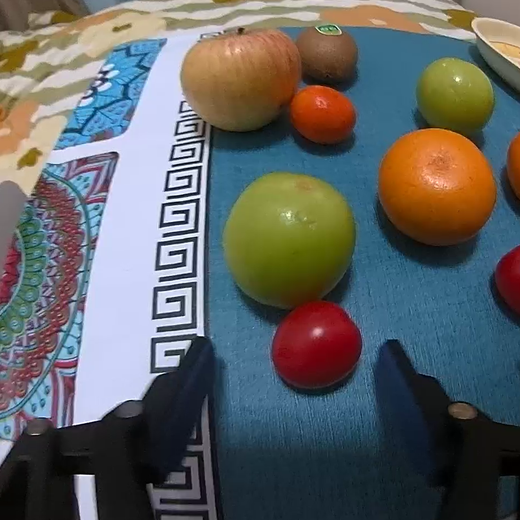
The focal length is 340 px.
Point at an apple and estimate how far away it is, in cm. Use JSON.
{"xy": [289, 230], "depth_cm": 11.5}
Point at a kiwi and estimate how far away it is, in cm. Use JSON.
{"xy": [328, 50], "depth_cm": 21.0}
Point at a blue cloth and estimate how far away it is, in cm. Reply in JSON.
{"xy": [319, 483], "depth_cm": 10.9}
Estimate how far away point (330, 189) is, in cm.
12.6
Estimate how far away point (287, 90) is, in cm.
17.7
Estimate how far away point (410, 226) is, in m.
0.143
